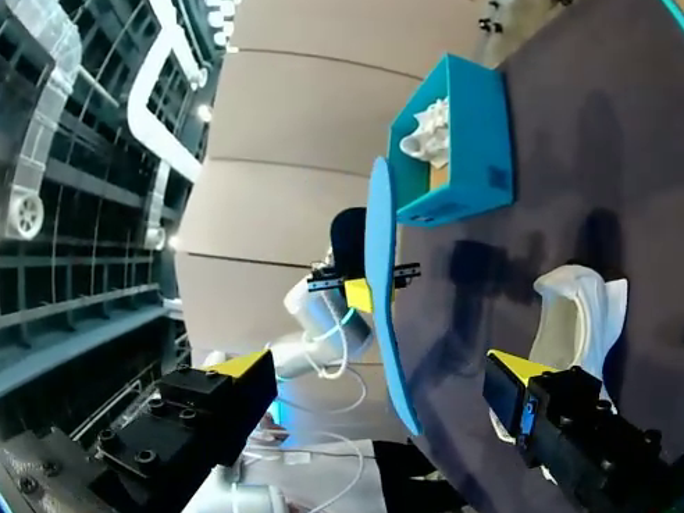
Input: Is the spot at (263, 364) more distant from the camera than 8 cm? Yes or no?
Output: yes
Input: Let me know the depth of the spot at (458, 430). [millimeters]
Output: Its depth is about 534 mm.
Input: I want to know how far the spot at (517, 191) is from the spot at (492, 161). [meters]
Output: 0.070 m
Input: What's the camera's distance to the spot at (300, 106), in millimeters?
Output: 1802 mm.
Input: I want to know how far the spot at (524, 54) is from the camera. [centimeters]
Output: 39.2 cm, roughly.
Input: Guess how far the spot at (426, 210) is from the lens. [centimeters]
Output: The spot at (426, 210) sits about 60.7 cm away.
